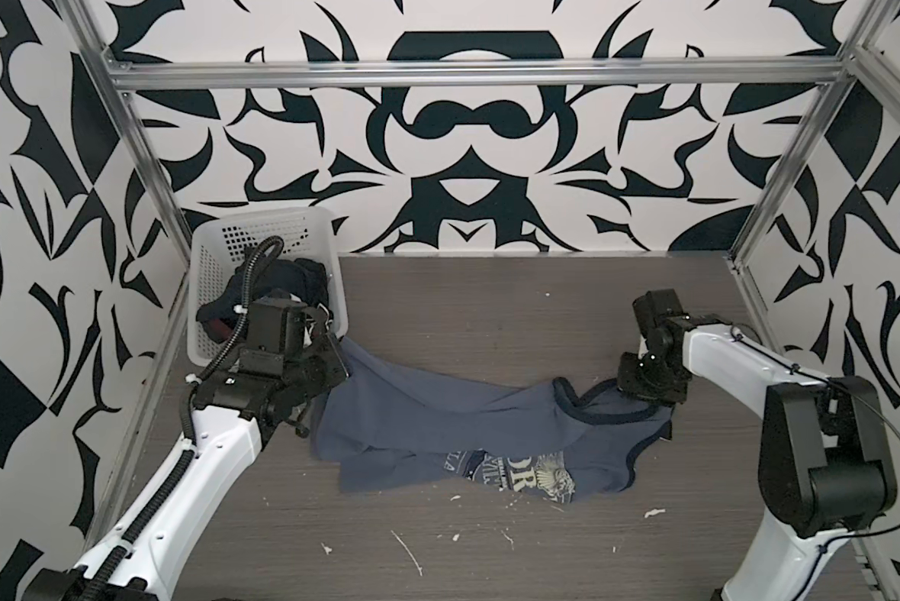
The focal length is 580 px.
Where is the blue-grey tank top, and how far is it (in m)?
(380, 422), 0.900 m
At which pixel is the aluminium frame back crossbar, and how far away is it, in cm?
(118, 76), 94.5 cm
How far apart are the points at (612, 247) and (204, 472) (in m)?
1.008
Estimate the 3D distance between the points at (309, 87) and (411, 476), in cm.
67.4
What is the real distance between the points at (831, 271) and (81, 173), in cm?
125.2
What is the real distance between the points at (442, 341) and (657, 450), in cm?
42.0
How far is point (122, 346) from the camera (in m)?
1.030
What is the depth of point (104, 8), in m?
0.887
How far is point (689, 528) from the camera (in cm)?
87.3
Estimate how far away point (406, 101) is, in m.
1.013
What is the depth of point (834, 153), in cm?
100.2
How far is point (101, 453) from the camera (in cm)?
95.0
